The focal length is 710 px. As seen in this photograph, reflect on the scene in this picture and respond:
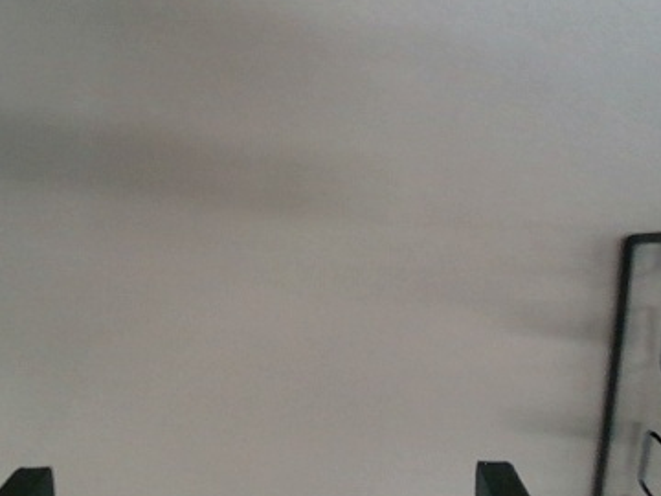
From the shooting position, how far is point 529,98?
396mm

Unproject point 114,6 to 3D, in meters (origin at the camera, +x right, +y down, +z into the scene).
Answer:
(-0.115, -0.129, 0.371)

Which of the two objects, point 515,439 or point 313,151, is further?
point 515,439

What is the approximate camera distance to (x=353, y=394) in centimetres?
47.2

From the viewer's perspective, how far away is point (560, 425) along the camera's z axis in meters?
0.486

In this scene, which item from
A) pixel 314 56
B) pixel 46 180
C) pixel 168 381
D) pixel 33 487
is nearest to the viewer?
pixel 33 487

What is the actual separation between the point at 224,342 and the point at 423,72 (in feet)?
0.678

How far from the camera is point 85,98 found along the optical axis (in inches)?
15.36

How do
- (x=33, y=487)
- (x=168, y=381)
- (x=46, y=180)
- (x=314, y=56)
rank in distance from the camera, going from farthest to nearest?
(x=168, y=381)
(x=46, y=180)
(x=314, y=56)
(x=33, y=487)

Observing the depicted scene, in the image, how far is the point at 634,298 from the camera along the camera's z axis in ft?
1.469

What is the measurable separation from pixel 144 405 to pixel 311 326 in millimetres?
125

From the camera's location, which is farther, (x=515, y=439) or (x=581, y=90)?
(x=515, y=439)

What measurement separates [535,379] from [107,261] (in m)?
0.282

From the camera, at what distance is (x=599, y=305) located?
0.450 m

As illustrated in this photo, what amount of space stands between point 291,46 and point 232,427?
9.94 inches

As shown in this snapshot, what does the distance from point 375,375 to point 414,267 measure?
8.0 cm

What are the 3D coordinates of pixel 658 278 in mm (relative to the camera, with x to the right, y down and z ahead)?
(201, 18, 442)

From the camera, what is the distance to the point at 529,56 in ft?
1.269

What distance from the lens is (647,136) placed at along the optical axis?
407 millimetres

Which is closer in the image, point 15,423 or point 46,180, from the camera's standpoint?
point 46,180

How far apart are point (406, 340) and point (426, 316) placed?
21mm

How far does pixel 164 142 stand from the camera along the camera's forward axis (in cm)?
40.2

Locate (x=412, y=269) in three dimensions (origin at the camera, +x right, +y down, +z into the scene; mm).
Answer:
(50, 12, 437)
